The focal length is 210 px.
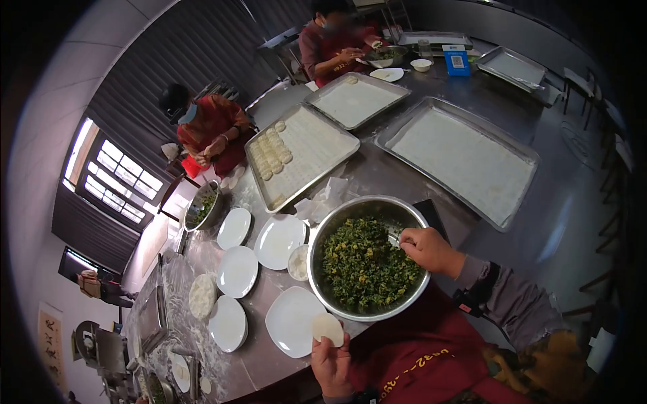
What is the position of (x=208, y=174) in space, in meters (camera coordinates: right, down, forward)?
(-1.487, -0.589, 2.358)

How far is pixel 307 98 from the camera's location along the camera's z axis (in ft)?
3.09

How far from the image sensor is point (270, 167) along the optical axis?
0.82 metres

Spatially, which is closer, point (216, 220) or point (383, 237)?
point (383, 237)

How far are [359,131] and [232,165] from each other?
2.232 feet

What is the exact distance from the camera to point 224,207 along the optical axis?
0.88 meters

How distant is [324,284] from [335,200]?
251mm

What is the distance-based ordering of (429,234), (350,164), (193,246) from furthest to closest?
1. (193,246)
2. (350,164)
3. (429,234)

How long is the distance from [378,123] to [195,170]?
2.68 meters

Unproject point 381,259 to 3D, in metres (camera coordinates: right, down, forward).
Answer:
(0.131, 0.089, 0.448)

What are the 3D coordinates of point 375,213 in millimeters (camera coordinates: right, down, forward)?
(137, -18, 531)

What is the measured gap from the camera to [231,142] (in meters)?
0.99

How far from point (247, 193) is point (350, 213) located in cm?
50.5

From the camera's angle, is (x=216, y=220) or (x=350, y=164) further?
(x=216, y=220)

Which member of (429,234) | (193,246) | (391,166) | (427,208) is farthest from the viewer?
(193,246)

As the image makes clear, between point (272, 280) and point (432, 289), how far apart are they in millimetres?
451

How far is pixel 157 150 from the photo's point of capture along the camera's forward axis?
97.03 inches

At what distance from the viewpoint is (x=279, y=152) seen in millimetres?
831

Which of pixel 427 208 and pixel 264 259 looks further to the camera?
pixel 264 259

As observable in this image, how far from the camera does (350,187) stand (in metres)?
0.63

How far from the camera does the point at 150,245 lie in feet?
7.34

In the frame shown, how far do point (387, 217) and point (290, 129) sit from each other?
26.17 inches

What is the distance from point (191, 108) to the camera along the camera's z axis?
2.442ft
